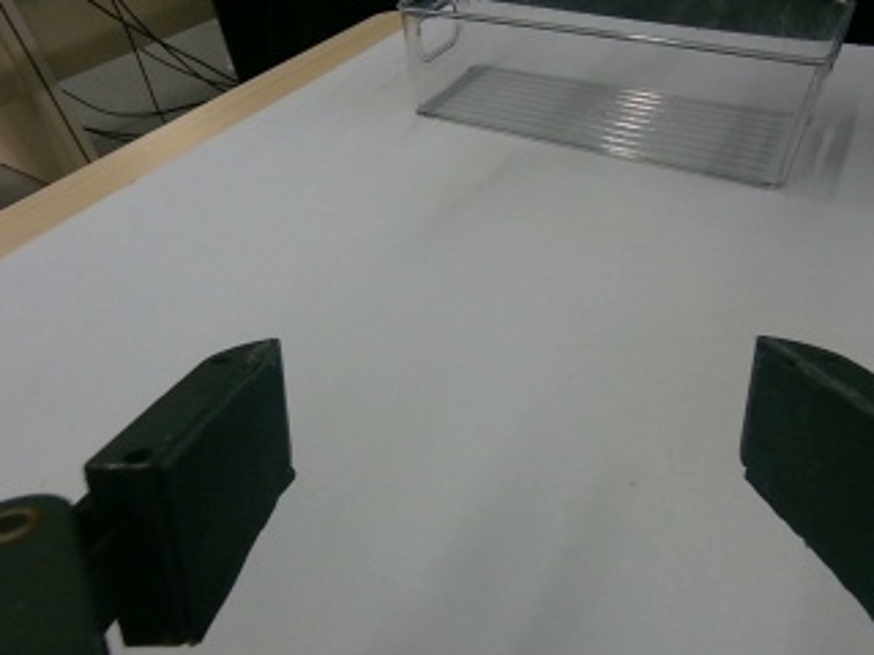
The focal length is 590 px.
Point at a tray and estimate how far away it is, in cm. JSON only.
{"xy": [629, 83], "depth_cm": 35.2}
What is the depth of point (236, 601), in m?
0.188
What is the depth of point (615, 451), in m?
0.219
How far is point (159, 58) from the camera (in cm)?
184.8
